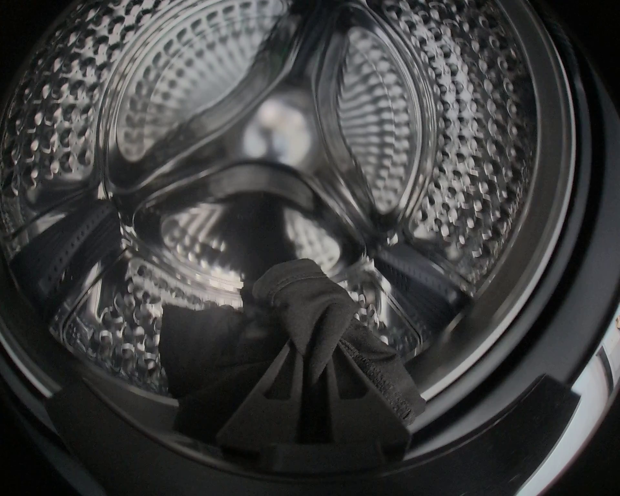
**Question:** Quick one: depth of pixel (459,190) (cm)?
**Answer:** 18.2 centimeters from the camera.

**Question:** How far is pixel (369,243) from me, looking through this camera (cm)?
**Answer:** I'd estimate 28.8 centimeters.

**Question:** How far is pixel (369,243) to pixel (459,190) (cm)?
**Answer:** Around 16.9 centimeters.

